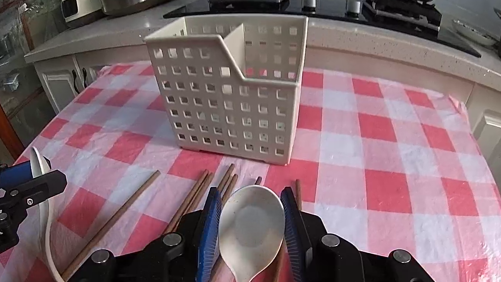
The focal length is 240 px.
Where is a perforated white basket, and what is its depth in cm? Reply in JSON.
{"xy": [232, 98], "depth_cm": 22.4}
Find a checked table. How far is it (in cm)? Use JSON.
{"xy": [383, 160], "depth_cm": 26.6}
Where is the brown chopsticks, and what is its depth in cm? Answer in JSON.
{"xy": [193, 203], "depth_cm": 23.3}
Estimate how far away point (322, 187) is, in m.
0.24
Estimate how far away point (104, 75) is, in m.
0.51
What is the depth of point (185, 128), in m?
0.27
